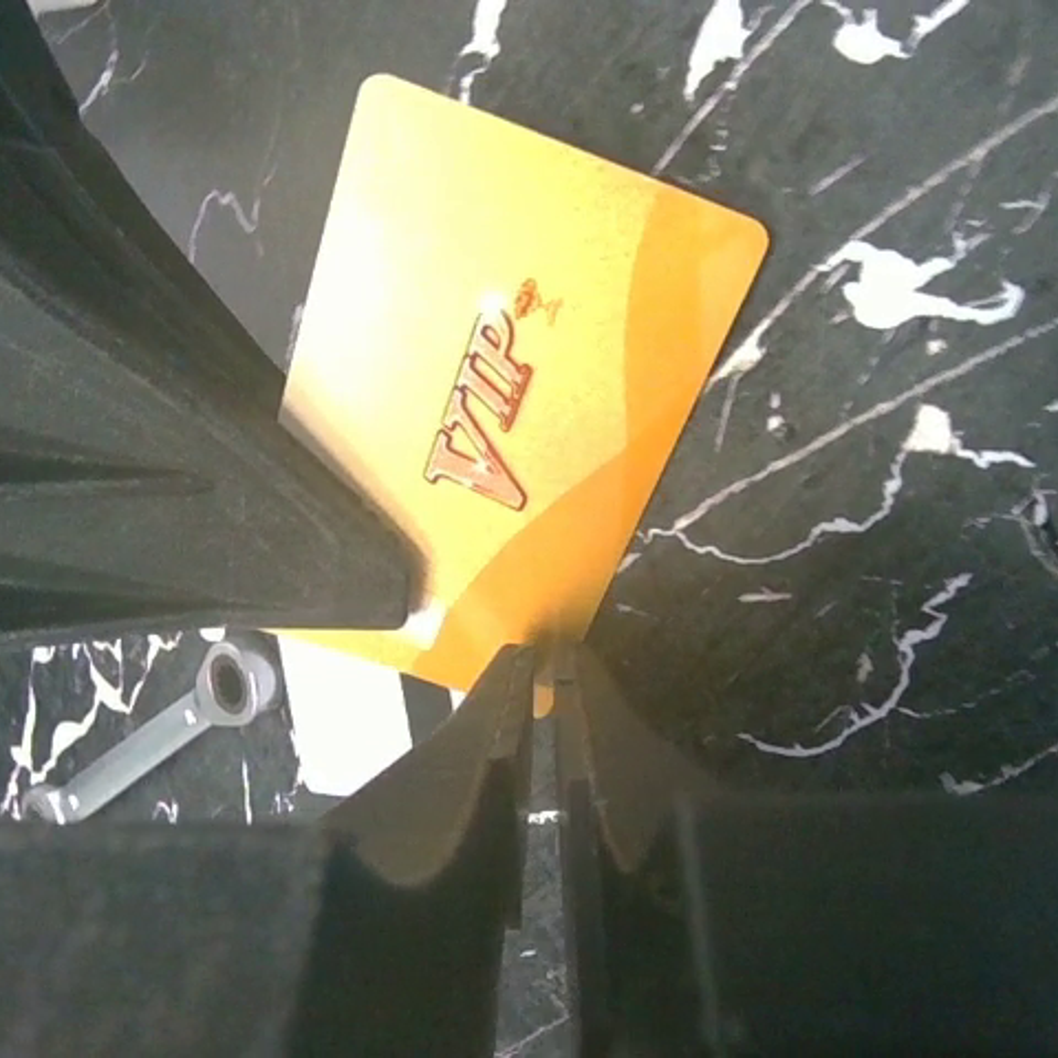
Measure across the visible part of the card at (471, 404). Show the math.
Actual span ≈ 8.6 cm
Edges: (372, 661), (571, 149)
Span in the image = √((571 − 372)² + (661 − 149)²) = 549 px
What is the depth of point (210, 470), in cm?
12.9
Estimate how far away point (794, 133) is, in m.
0.121
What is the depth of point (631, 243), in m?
0.130
